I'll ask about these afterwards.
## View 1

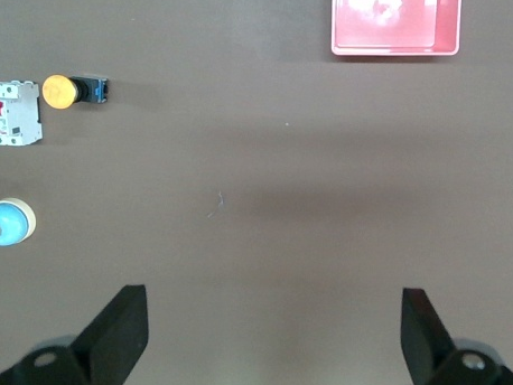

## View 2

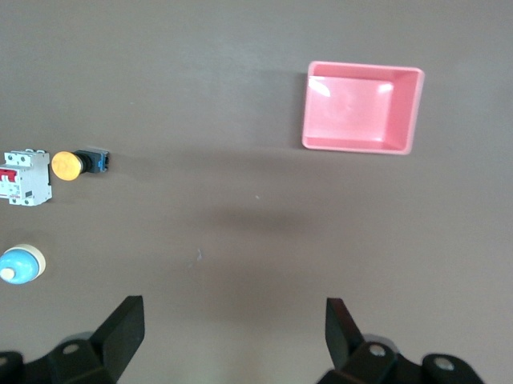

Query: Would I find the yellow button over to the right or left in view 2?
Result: Left.
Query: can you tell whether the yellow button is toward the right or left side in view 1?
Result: Left.
